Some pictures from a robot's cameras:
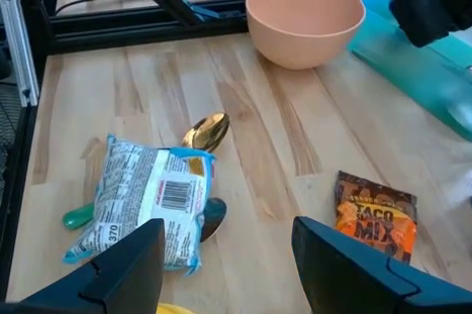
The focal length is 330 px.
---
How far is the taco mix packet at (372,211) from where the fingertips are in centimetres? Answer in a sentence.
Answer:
The straight-line distance between the gripper tips and the taco mix packet at (372,211) is 24.5 centimeters.
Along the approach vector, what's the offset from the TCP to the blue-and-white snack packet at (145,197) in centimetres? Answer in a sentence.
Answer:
The axial distance from the jaws to the blue-and-white snack packet at (145,197) is 15.0 centimeters.
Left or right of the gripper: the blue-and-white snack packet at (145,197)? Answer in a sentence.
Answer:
With the gripper as reference, the blue-and-white snack packet at (145,197) sits to the left.
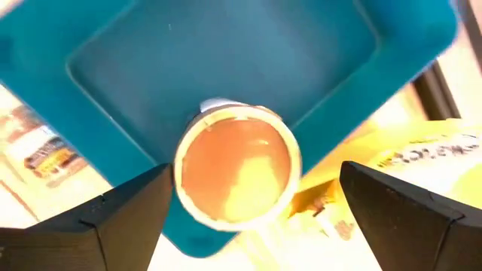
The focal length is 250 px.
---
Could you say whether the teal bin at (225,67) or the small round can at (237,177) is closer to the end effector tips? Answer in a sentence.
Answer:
The hand is nearer to either the teal bin at (225,67) or the small round can at (237,177), and that one is the small round can.
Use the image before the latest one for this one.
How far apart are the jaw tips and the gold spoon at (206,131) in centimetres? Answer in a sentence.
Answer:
Measured from the fingertips, the gold spoon at (206,131) is 25.5 centimeters away.
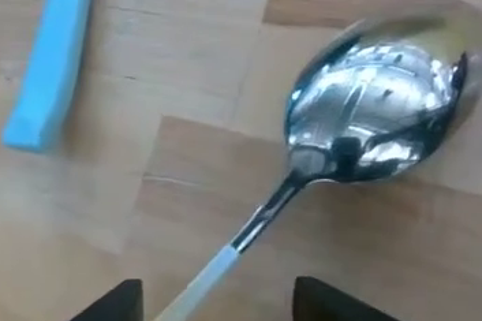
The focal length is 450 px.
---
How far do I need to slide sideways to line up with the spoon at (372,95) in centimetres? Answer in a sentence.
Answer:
In the left-right direction, the spoon at (372,95) is displaced from the claw by 3.0 centimeters right.
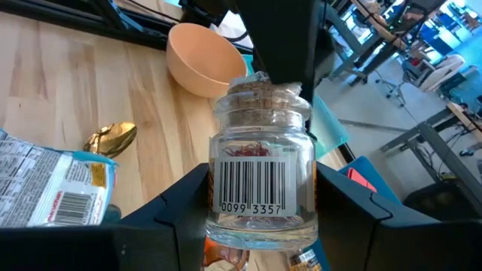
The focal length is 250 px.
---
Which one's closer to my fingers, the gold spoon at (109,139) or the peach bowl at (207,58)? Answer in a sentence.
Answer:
Of the peach bowl at (207,58) and the gold spoon at (109,139), the fingertips are closer to the gold spoon.
